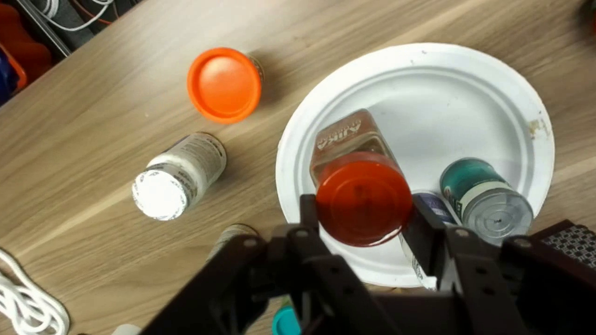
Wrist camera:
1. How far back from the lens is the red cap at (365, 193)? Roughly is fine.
Approx. 6 in.
